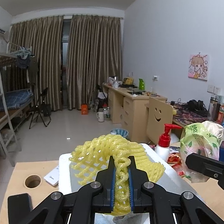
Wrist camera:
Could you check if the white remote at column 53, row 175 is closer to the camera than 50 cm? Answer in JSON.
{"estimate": true}
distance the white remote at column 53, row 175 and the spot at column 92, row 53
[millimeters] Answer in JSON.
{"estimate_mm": 3393}
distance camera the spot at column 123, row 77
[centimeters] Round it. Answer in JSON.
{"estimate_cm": 346}
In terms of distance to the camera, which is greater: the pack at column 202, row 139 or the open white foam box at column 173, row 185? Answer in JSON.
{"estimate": "open white foam box"}
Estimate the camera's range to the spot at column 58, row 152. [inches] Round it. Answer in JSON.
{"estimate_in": 64}
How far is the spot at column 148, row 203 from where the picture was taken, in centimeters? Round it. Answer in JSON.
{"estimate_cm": 6}
